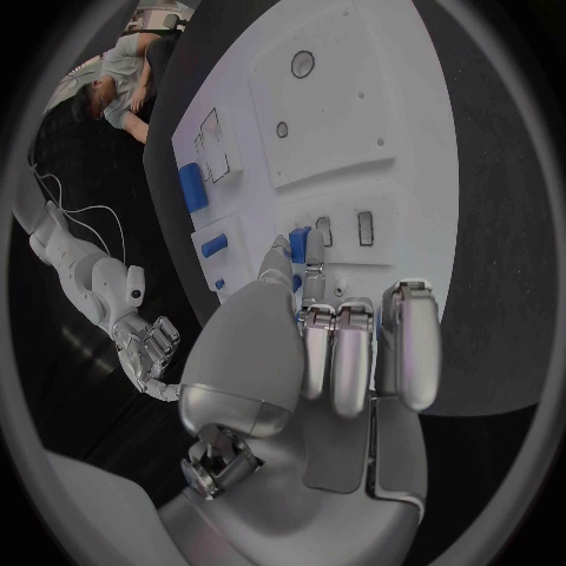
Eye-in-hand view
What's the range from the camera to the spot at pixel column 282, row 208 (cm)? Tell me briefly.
Approximately 15.0 cm.
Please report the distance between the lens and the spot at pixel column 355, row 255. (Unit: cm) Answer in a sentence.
The depth is 12.7 cm.
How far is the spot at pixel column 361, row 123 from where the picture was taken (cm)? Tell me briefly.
8.3 cm, roughly.
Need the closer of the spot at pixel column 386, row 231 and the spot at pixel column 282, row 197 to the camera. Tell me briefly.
Looks like the spot at pixel column 386, row 231.
